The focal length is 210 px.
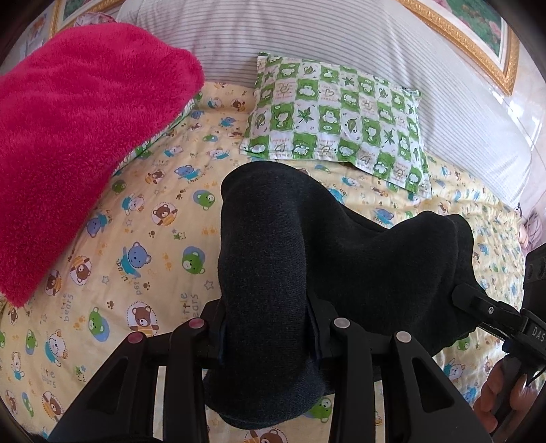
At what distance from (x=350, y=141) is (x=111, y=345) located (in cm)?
38.6

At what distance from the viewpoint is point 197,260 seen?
0.604 ft

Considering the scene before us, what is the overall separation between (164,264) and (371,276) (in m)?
0.169

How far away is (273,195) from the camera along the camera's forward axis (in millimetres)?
117

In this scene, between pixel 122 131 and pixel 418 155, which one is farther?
pixel 418 155

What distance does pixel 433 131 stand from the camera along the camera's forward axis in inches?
13.74

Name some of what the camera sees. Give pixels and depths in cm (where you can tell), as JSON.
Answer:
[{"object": "striped headboard cushion", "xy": [307, 34]}, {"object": "yellow bear-print bed sheet", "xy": [137, 239], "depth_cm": 18.5}, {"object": "pink fluffy blanket", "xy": [75, 136]}, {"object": "green checked pillow", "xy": [341, 112], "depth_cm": 28.0}]

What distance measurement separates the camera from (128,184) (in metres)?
0.231

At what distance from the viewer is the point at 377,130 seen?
28.2 centimetres

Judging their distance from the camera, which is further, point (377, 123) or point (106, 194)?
point (377, 123)

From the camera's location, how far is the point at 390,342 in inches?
2.73

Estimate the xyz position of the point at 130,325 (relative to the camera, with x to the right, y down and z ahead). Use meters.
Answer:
(-0.113, 0.079, 0.132)

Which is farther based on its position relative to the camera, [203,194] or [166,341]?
[203,194]

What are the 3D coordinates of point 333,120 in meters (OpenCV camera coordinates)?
(0.100, -0.167, 0.281)

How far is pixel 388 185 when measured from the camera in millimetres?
316

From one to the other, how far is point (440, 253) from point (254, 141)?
0.283 meters

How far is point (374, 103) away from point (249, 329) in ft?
1.245

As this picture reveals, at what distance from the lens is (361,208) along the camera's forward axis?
10.35 inches
